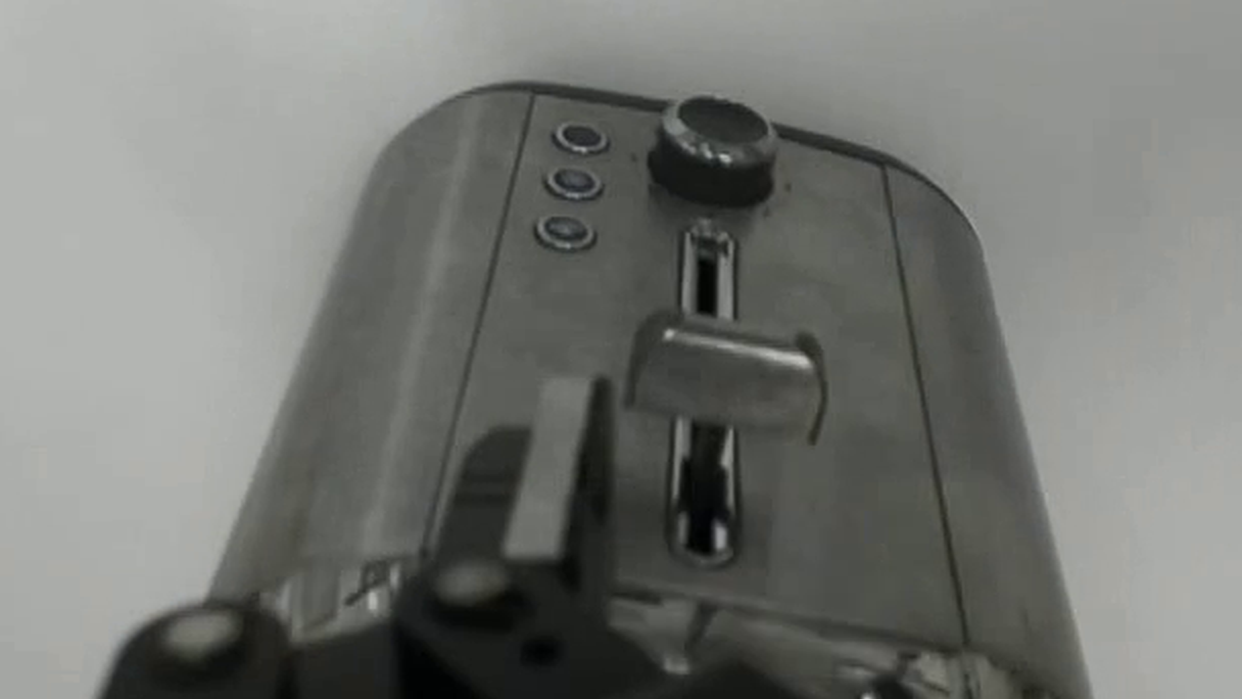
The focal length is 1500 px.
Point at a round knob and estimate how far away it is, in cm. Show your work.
Location: (720, 140)
Opposite edges: (657, 145), (773, 157)
Size in the image = sqrt((773 - 657)^2 + (157 - 145)^2) = 117 px
Real size: about 2.5 cm
Depth = focal length * real size / size in the image = 1500 * 2.5 / 117 = 32.1 cm
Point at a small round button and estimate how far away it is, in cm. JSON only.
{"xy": [564, 231], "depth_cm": 29.8}
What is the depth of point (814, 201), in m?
0.330
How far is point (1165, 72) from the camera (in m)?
0.357
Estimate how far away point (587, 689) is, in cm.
10.4
